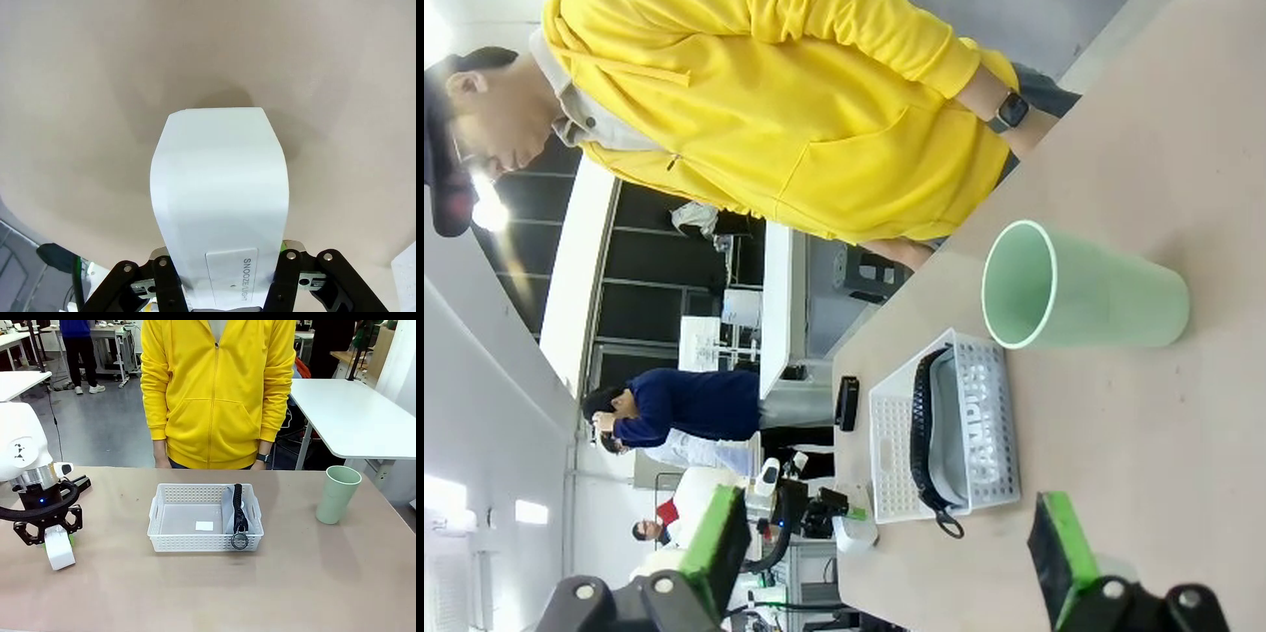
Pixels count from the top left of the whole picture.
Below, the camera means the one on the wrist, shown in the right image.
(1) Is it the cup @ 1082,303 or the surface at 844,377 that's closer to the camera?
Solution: The cup @ 1082,303.
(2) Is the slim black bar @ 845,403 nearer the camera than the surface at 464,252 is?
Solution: Yes.
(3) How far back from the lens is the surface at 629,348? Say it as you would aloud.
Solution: Five hundred fifty-four centimetres.
